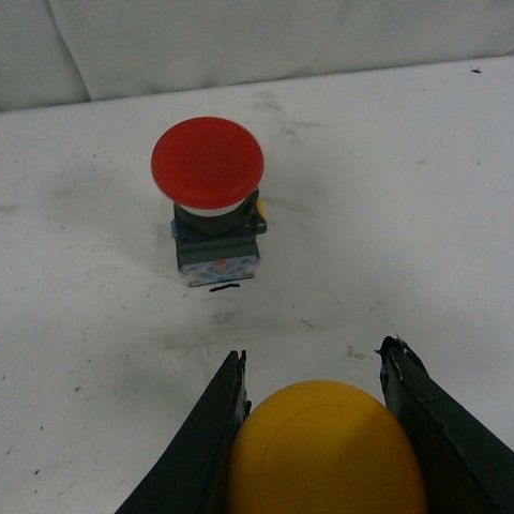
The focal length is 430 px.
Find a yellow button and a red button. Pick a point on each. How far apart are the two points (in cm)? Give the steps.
Yellow button: at (328, 455), depth ≈ 7.2 cm
Red button: at (208, 163), depth ≈ 14.5 cm
Gap across the image ≈ 7.3 cm
Depth gap = 14.5 - 7.2 = 7.3 cm
Total distance = sqrt(gap across the image^2 + depth gap^2) = sqrt(7.3^2 + 7.3^2) = 10.3 cm
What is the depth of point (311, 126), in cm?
25.2
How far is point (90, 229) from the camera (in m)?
0.214
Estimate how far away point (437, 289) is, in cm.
21.0
